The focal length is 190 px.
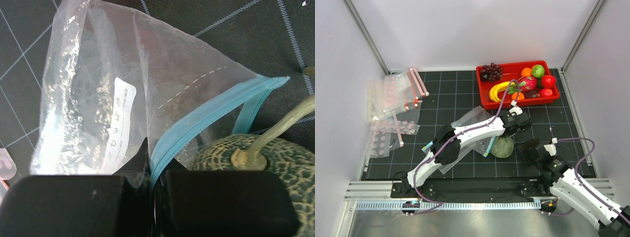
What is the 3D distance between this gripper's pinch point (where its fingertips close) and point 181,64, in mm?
93

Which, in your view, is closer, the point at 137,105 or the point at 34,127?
the point at 137,105

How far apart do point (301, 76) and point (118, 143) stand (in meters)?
0.210

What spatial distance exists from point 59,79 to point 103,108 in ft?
0.258

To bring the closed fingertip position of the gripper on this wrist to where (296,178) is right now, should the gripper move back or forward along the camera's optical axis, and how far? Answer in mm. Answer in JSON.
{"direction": "back", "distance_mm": 42}

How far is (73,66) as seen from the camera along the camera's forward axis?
255 mm

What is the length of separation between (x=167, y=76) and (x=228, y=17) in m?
0.077

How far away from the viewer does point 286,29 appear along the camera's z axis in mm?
153

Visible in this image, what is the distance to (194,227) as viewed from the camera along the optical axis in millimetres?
29

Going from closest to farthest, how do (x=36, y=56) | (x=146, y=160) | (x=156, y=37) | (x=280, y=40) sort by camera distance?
(x=146, y=160) < (x=280, y=40) < (x=156, y=37) < (x=36, y=56)

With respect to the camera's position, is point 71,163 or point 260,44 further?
point 71,163

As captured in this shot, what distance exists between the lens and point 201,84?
0.194 metres

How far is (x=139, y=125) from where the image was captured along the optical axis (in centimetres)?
23.7

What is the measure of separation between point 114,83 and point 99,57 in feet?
0.123

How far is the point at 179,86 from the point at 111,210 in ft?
0.590

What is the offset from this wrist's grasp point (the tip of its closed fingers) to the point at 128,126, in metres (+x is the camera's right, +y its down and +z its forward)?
(-0.034, -0.010, 0.095)

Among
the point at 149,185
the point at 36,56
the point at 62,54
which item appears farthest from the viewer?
the point at 36,56

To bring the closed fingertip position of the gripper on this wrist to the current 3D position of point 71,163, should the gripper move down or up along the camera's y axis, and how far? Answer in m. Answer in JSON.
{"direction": "down", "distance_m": 0.051}

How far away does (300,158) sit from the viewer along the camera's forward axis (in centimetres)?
11.8

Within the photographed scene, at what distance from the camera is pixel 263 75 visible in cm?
16.9

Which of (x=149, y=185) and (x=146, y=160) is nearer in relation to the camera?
(x=149, y=185)

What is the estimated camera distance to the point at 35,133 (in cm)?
34.6

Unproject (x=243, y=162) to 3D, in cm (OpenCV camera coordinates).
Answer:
(5.5, 2.8, 12.4)

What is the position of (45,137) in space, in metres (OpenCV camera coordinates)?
(-0.181, 0.029, 0.311)

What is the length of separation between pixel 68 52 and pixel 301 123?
27.2 cm

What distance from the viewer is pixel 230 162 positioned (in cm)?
12.7

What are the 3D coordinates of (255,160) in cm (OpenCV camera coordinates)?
(6.2, 2.6, 12.3)
